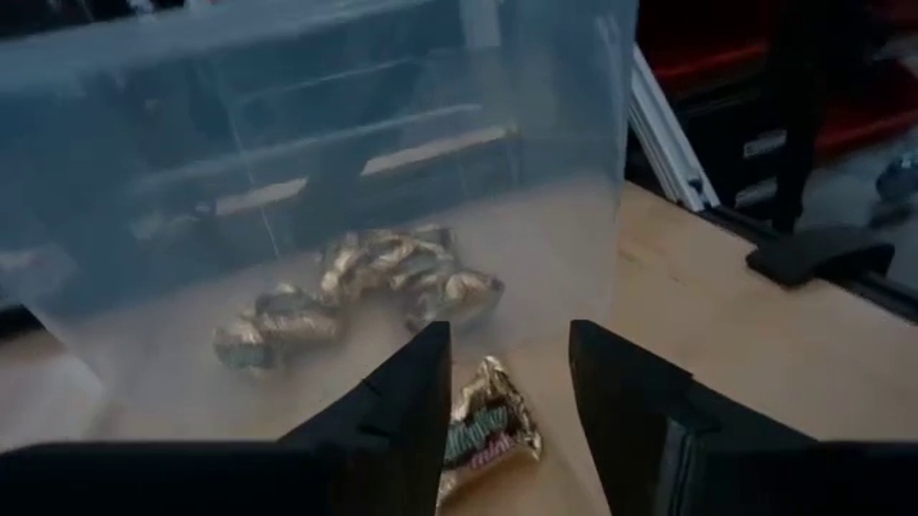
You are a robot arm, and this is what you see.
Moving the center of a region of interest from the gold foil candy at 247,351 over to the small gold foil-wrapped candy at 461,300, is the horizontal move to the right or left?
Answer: Right
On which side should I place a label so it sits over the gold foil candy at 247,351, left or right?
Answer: Left
